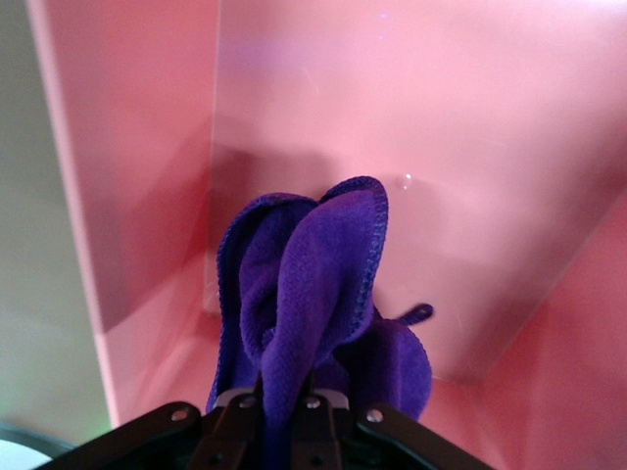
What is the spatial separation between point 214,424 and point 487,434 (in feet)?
0.723

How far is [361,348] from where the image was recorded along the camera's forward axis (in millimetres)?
162

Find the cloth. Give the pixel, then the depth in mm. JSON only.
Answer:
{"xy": [314, 264], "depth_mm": 125}

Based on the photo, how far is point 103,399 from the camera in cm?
39.3

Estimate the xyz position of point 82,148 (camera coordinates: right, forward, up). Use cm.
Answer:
(-7.4, 12.0, 2.8)

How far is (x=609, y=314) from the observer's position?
186 mm

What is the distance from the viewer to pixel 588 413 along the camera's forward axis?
18.5 cm

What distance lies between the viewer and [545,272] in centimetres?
22.7

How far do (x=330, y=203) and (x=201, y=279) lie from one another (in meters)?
0.158

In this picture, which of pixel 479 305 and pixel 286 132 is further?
pixel 479 305

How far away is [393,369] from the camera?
151 mm

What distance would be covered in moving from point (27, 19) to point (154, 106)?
11.4 cm

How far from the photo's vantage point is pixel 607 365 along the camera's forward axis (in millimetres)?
179

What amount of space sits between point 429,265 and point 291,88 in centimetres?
13.4

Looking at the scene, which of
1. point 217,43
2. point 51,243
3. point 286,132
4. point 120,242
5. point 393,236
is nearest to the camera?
point 120,242

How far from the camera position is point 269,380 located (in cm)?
11.3

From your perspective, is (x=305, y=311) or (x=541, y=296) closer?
(x=305, y=311)

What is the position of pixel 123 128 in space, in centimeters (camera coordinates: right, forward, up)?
(-7.0, 13.7, 3.9)
